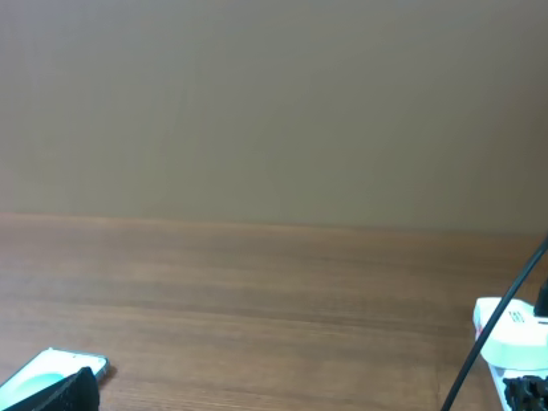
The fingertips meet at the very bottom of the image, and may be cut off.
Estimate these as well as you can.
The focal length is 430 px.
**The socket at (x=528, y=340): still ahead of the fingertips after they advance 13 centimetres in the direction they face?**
Yes

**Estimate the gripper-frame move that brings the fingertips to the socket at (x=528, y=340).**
16.3 centimetres right; 12.9 centimetres down; 18.6 centimetres forward

